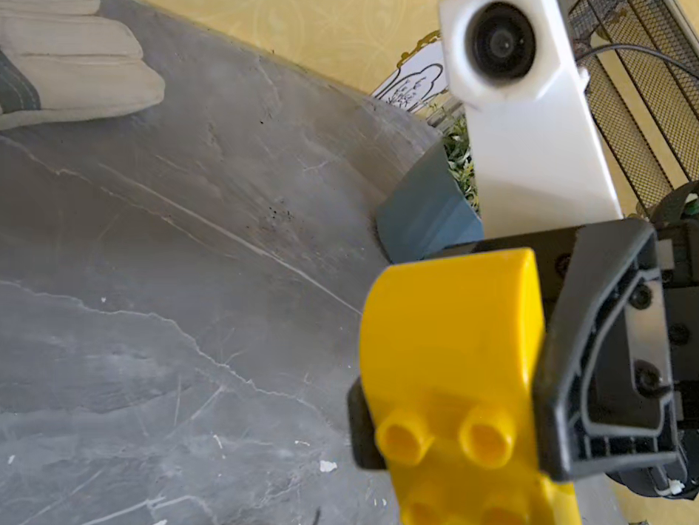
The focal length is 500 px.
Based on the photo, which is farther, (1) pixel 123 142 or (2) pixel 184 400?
(1) pixel 123 142

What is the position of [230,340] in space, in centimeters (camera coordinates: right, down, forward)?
(-7.7, 5.1, 38.4)

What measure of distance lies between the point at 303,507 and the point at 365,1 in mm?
525

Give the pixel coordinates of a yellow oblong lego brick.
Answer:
(457, 386)

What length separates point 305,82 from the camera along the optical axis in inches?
24.84

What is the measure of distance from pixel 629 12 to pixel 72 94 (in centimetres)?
73.6

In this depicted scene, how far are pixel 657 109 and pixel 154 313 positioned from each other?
693mm

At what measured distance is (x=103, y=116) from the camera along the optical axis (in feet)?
1.332

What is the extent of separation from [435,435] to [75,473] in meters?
0.253

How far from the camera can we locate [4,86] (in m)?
0.358

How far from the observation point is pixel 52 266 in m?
0.337

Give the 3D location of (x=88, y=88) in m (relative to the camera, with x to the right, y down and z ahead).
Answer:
(-0.165, -0.109, 0.399)

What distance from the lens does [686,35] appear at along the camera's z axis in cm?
64.0

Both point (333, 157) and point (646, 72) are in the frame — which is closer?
point (333, 157)

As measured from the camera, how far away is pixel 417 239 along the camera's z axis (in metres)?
0.527

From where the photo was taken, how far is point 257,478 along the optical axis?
344mm

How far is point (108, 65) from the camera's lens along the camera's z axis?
418 mm

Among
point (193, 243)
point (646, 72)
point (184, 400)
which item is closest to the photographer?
point (184, 400)
